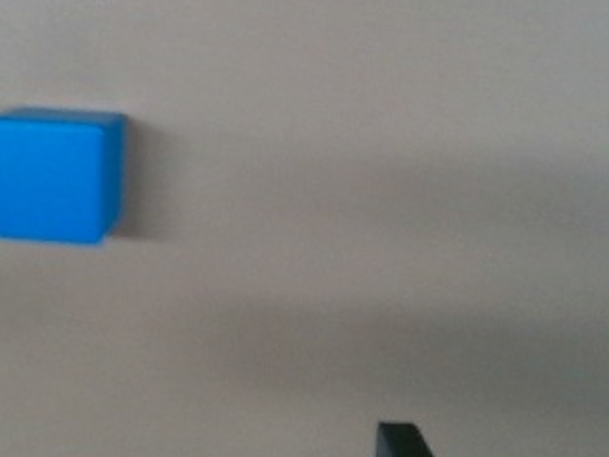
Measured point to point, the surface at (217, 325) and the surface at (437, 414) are 112 mm apart.
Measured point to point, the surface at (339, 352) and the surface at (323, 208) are 69 mm apart.
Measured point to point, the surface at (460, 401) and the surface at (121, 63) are 223 mm apart.
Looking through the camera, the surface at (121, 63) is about 349 mm away.
